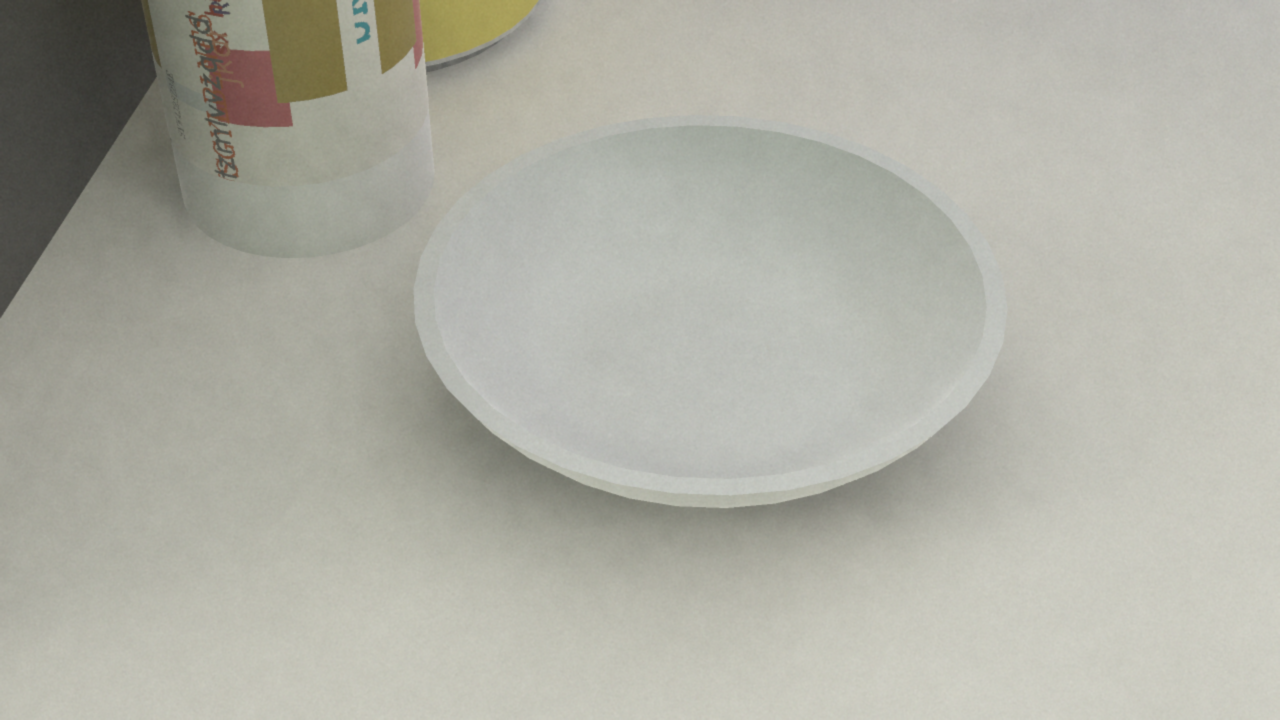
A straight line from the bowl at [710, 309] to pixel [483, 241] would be 4 cm long.
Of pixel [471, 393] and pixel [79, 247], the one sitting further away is pixel [79, 247].
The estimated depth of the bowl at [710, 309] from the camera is 29 cm.
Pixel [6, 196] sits 29 cm from the camera.
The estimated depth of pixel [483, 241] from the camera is 29 cm.
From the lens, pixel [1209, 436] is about 28 cm away.
